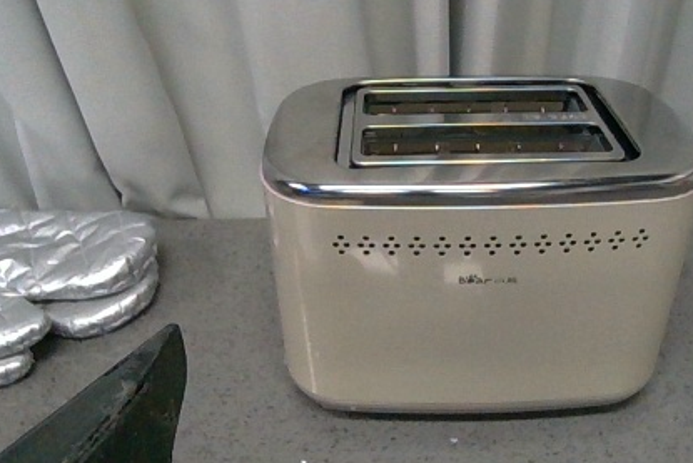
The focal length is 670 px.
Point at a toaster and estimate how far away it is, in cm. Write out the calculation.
Location: (481, 236)
Edge pixels: (273, 244), (687, 244)
Size in pixels = 687 - 273 = 414 px
Physical size: about 23.2 cm
Distance = focal length * physical size / size in pixels = 670 * 23.2 / 414 = 37.5 cm
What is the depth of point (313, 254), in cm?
36.0
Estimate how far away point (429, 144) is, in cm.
38.6
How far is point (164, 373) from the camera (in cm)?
9.1
